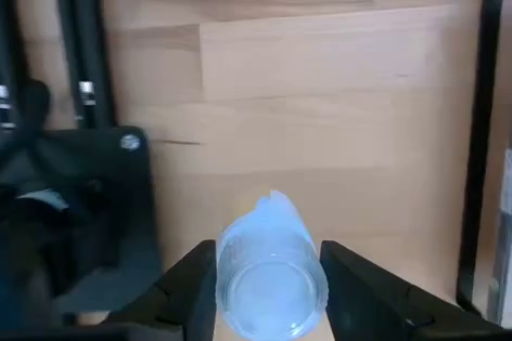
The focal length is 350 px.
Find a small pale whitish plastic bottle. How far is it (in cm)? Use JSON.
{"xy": [271, 292], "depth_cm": 9.5}
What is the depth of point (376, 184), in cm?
23.5
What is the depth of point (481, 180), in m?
0.23
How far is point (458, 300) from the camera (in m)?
0.25
